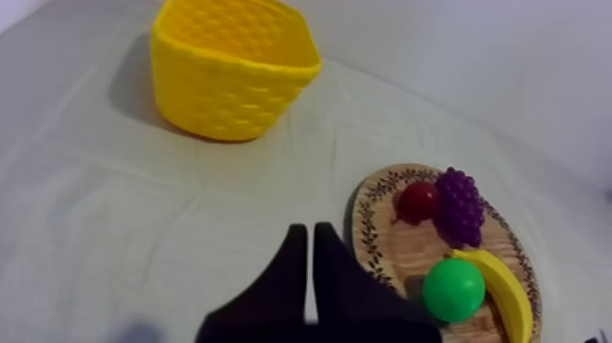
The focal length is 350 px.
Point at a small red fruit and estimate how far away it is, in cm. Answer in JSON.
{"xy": [417, 205], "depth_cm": 42.2}
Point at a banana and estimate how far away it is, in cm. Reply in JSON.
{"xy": [504, 287], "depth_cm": 37.2}
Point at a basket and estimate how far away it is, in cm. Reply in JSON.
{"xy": [237, 61], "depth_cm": 32.3}
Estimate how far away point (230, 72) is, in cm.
33.0
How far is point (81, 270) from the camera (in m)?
0.244
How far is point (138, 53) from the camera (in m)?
0.497
